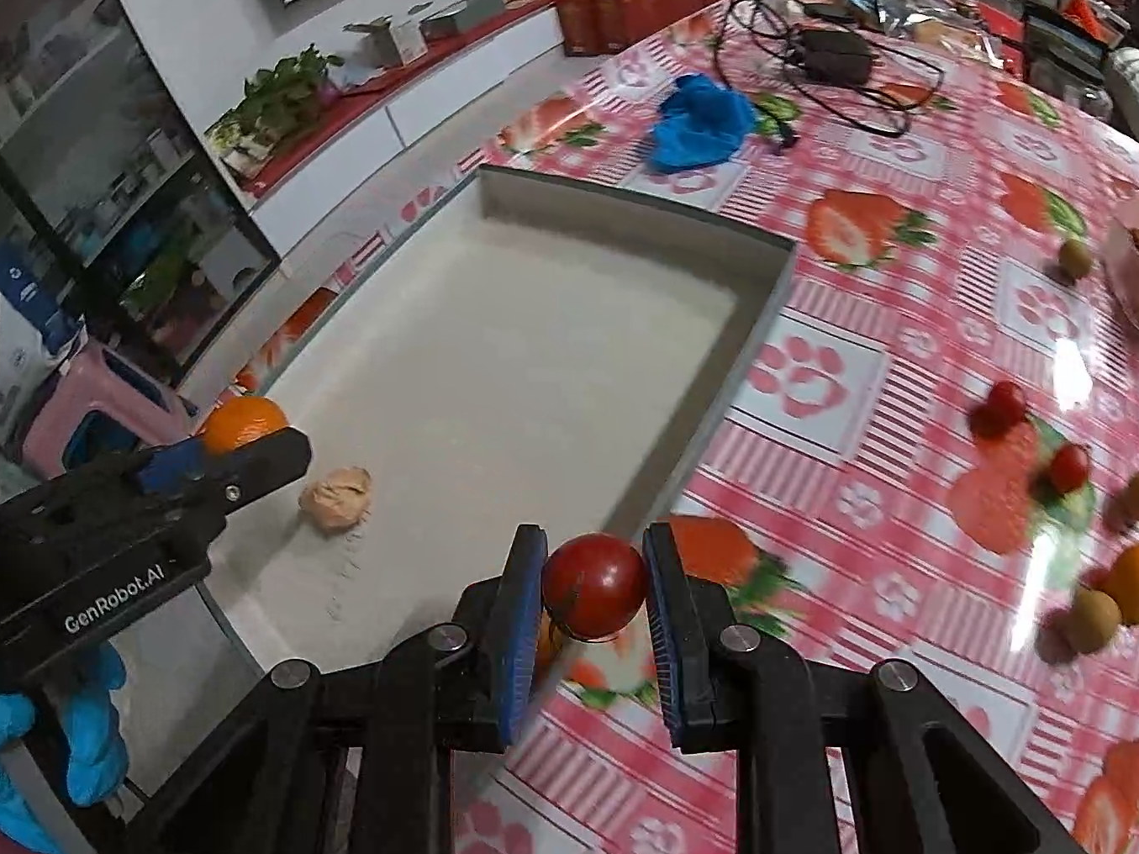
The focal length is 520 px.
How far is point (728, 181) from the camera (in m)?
0.308
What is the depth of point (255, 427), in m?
0.156
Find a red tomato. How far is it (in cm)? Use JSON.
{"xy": [596, 572], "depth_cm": 10.4}
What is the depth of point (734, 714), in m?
0.064
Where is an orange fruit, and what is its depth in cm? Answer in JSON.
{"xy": [241, 420], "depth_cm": 15.5}
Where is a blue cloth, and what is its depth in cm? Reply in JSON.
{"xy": [708, 121], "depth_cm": 33.4}
